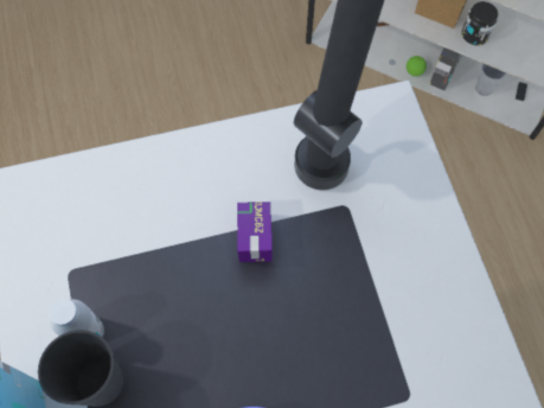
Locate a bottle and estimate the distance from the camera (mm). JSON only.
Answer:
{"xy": [74, 317], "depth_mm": 756}

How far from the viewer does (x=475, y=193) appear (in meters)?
1.980

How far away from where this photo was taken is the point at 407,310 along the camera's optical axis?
0.859 m

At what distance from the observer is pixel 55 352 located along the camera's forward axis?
74.8 centimetres

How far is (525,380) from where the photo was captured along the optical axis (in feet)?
2.688

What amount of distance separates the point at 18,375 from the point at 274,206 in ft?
1.270

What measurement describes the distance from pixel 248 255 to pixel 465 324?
302 millimetres

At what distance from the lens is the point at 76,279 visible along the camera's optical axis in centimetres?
87.8

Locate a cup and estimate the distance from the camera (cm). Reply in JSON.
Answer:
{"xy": [80, 370], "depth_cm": 81.7}

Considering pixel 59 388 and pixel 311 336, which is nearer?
pixel 59 388

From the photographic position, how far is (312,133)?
2.708ft

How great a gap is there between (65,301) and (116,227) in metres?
0.170

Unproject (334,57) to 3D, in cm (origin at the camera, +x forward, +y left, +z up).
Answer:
(71.2, -6.8, 15.8)

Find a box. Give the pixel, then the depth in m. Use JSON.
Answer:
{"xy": [254, 231], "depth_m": 0.859}

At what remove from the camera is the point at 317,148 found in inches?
33.94

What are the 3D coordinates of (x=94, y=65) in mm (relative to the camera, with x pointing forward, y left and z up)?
(2171, 573, 445)

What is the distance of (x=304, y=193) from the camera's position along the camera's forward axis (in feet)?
3.053

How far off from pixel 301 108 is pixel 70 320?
0.373 m
